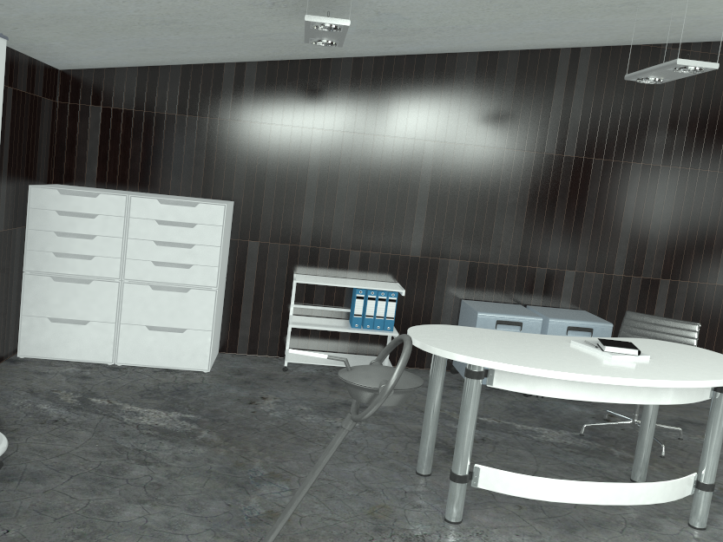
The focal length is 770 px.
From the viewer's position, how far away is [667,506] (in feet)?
12.4

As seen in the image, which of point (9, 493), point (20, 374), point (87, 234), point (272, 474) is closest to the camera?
point (9, 493)

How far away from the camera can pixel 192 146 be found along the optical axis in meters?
5.65

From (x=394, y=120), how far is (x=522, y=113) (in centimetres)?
97

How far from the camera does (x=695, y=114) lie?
5919 mm

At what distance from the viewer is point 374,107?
5.73m

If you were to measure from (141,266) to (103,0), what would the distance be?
2.03m

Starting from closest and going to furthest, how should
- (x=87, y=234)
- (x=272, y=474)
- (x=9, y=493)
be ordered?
(x=9, y=493) < (x=272, y=474) < (x=87, y=234)

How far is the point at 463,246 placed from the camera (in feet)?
19.4

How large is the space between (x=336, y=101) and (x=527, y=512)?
334 cm

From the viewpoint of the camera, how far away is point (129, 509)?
3.13 metres

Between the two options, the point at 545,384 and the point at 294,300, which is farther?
the point at 294,300

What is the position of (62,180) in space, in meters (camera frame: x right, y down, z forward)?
(-2.18, -0.66, 5.60)

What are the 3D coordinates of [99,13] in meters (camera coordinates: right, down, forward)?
(-1.31, -1.29, 3.81)

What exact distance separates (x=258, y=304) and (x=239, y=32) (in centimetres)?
214

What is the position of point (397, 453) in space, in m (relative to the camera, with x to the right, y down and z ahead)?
(0.19, 0.97, 4.11)

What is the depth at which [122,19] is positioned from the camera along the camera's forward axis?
398 cm

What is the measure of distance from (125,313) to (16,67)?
66.9 inches

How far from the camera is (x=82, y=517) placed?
3.02 metres

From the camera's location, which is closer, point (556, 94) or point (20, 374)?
point (20, 374)

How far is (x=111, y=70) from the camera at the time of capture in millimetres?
5545

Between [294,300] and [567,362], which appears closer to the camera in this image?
[567,362]

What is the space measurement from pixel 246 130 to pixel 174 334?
5.22 ft
